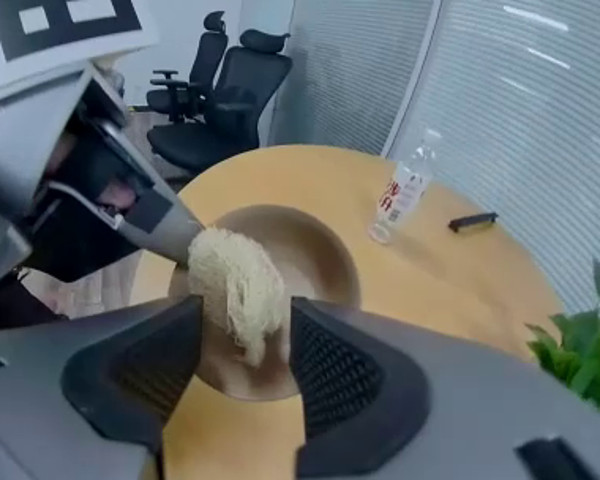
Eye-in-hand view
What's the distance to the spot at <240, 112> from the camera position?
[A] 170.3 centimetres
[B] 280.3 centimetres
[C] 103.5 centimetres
C
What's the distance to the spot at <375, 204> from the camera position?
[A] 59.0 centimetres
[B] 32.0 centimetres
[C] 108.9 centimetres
A
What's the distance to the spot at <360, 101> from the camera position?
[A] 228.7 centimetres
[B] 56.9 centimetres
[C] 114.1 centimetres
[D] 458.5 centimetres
C
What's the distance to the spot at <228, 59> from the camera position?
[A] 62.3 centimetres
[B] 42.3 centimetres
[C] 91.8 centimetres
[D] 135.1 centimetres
D
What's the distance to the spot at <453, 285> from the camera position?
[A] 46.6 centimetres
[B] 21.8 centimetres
A
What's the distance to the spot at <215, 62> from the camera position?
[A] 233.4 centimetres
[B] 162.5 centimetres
B
